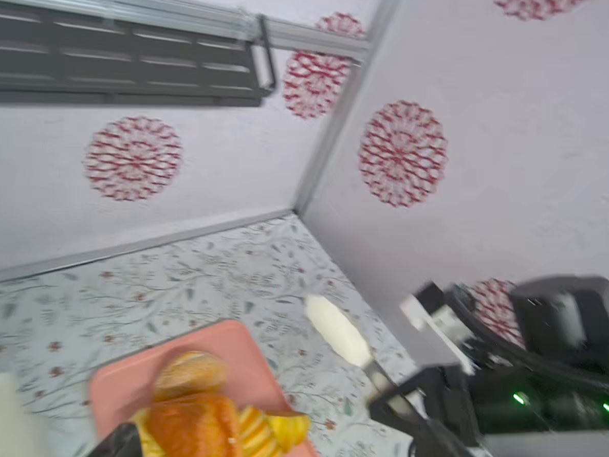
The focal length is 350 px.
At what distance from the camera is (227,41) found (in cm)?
53.3

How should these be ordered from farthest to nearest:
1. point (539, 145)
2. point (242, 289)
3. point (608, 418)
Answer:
point (242, 289), point (539, 145), point (608, 418)

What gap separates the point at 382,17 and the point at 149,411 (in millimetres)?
768

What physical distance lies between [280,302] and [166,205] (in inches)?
12.07

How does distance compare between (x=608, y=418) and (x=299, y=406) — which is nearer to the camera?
(x=608, y=418)

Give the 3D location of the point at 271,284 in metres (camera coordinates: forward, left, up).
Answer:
(0.747, 0.076, -0.115)

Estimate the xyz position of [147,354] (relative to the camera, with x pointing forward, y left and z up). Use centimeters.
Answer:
(53.7, 25.6, -19.3)

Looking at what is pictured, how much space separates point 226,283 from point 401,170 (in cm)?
43.9

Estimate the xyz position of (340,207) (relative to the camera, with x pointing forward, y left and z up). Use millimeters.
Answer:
(916, -89, 48)

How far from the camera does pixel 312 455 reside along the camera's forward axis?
1.732 feet

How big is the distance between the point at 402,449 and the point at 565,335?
16.92 inches

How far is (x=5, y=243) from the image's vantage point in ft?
1.791

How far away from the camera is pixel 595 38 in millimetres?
515

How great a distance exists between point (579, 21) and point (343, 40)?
35.7cm

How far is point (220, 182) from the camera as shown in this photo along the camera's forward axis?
769mm

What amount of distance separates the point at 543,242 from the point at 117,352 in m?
0.723

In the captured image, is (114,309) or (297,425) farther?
(114,309)

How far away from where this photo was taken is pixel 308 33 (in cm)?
61.6

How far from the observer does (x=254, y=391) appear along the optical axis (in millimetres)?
564

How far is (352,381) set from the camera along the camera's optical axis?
655 millimetres

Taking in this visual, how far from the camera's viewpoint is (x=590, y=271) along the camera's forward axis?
1.868ft

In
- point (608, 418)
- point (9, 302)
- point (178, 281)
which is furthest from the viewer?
point (178, 281)

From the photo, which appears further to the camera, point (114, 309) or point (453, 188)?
point (453, 188)
